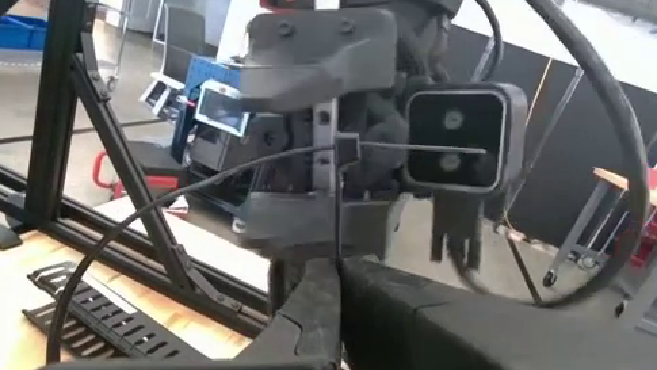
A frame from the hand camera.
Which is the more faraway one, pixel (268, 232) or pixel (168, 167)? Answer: pixel (168, 167)
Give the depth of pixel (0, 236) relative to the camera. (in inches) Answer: 19.0
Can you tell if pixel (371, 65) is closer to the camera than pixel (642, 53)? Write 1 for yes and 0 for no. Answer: 1
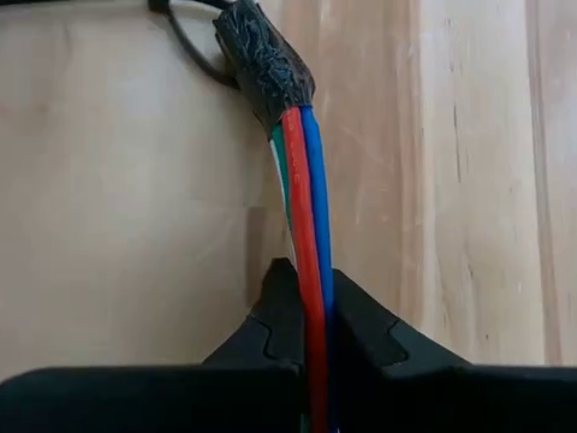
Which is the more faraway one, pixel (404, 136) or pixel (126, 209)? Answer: pixel (404, 136)
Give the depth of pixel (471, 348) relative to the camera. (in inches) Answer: 4.7
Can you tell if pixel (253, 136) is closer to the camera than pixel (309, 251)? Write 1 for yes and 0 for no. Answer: 0
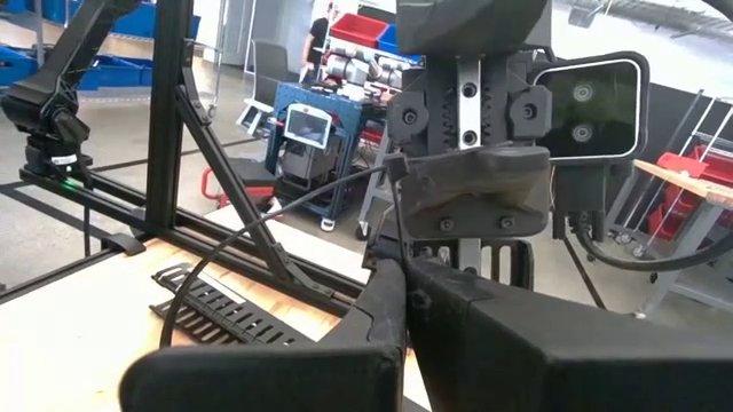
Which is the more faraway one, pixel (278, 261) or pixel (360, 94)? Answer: pixel (360, 94)
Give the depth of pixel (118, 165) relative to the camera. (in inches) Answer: 94.6
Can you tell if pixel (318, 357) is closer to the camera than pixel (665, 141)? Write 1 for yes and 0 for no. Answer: 1
